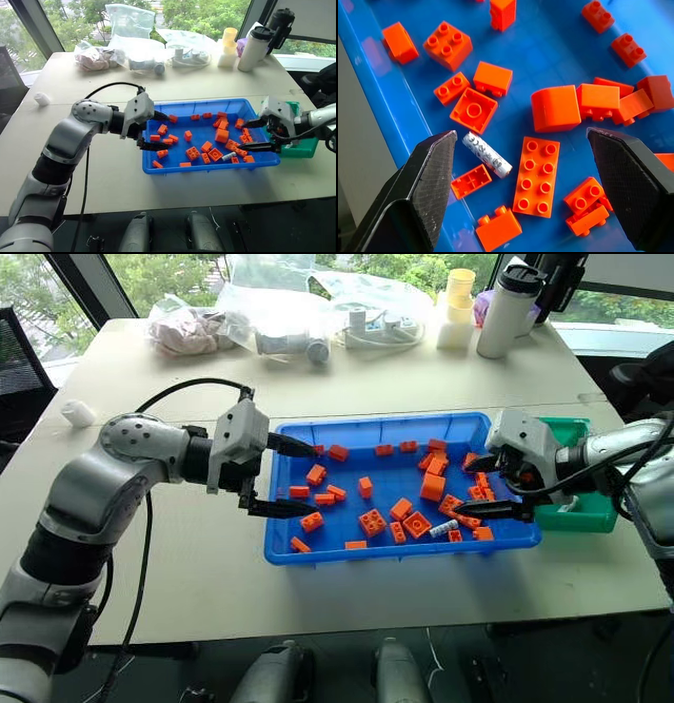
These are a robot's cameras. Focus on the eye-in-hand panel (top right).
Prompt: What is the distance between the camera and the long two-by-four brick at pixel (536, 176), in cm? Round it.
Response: 16 cm

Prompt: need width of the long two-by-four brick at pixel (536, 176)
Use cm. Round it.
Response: 3 cm

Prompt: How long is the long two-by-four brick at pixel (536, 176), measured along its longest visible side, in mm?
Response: 59 mm

